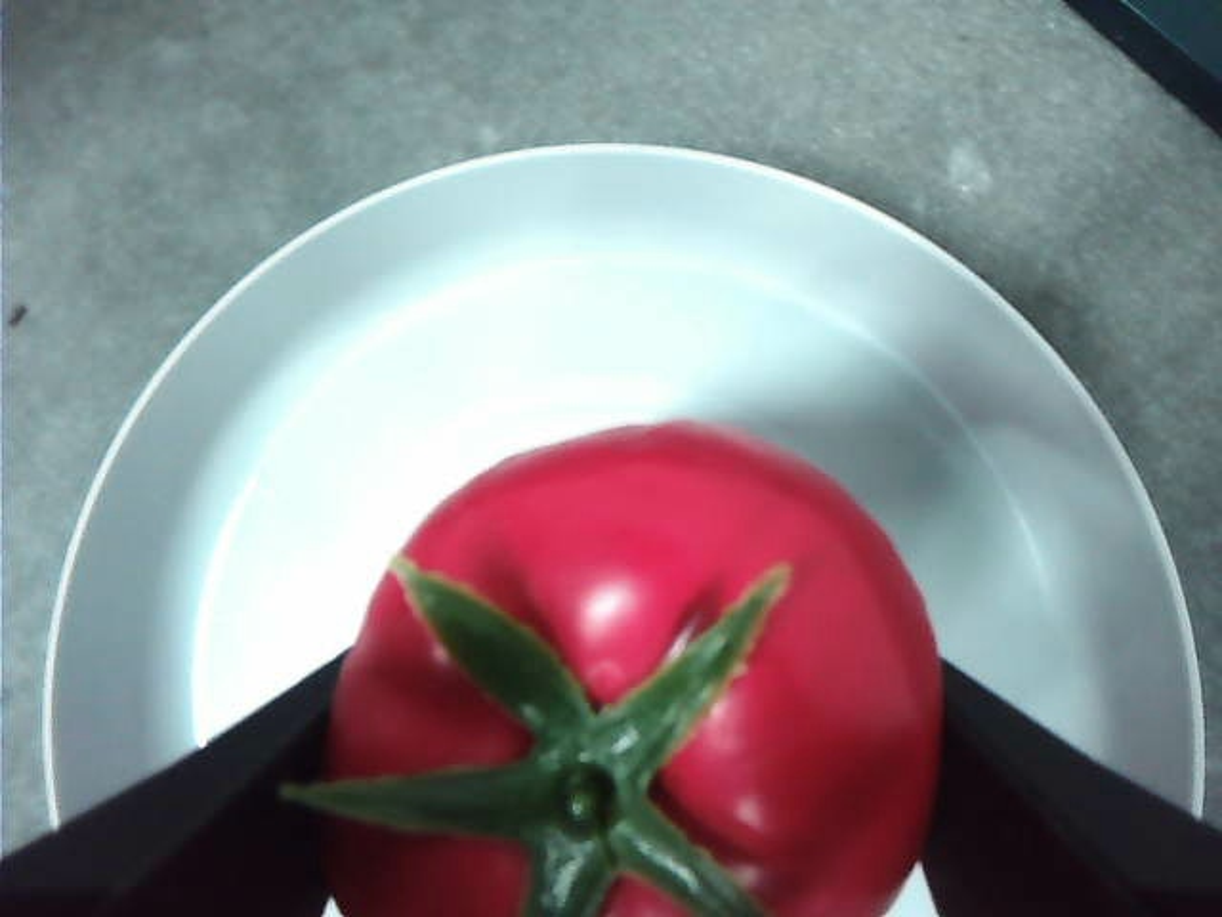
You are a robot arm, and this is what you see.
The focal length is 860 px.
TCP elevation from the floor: 0.03 m
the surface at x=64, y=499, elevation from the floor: 0.00 m
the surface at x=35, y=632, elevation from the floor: 0.00 m
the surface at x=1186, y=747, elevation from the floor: 0.02 m
